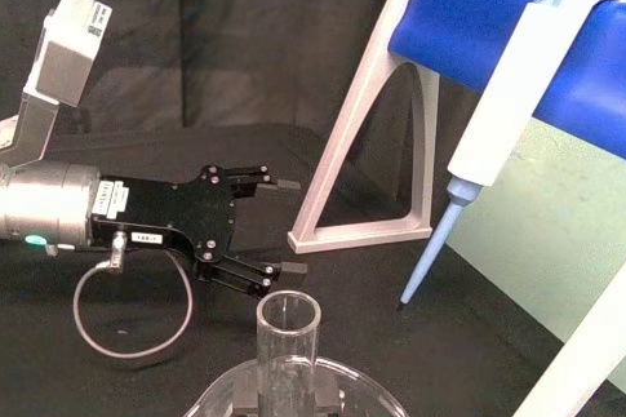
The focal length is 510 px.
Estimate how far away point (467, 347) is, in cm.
42.7
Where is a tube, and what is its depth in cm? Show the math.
Location: (288, 313)
Edge pixels: (258, 389), (313, 389)
Span in pixels = 313 - 258 = 55 px
Actual span ≈ 1.5 cm
Distance from the camera = focal length × actual span / span in pixels = 510 × 1.5 / 55 = 13.9 cm
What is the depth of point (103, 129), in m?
0.764
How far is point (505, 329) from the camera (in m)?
0.449
